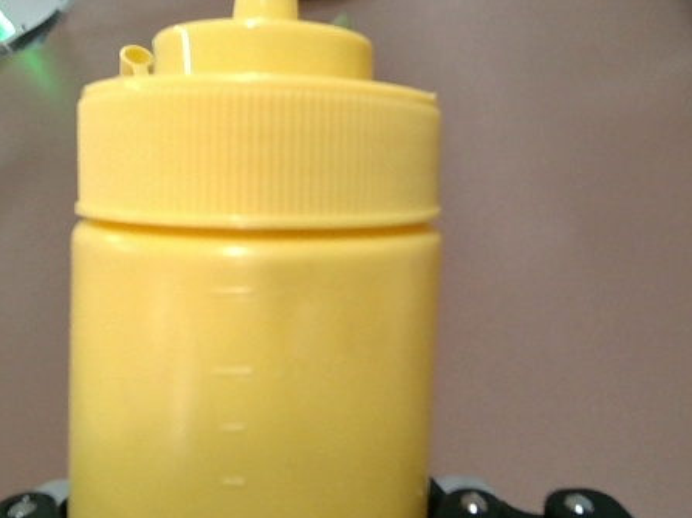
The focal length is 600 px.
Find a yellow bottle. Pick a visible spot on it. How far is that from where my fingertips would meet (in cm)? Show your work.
Where the fingertips would meet: pixel (286, 443), depth ≈ 16.4 cm
Yellow bottle: pixel (257, 245), depth ≈ 8.1 cm
Forward = object depth - fingertip depth = 8.1 - 16.4 = -8.3 cm
Right of the fingertips ≈ 0.2 cm
Down from the fingertips ≈ -5.7 cm
Distance = √(forward² + right² + down²) = √((-8.3)² + 0.2² + (-5.7)²) = 10.1 cm
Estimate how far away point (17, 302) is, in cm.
58.4
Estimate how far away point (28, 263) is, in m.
0.621
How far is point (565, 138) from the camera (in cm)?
53.4
